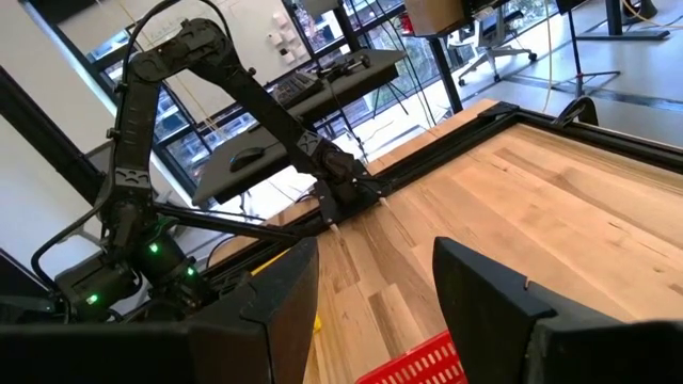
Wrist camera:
Q: how far r the fingers from the red basket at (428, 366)
I need it in cm. Number only.
A: 26.8
